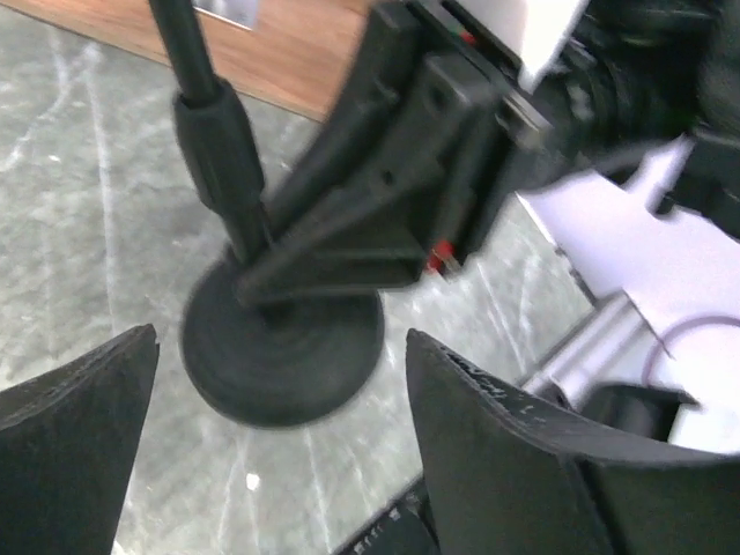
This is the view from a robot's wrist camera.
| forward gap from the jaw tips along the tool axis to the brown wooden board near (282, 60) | 38.6 cm |
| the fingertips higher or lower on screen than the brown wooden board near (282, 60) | lower |
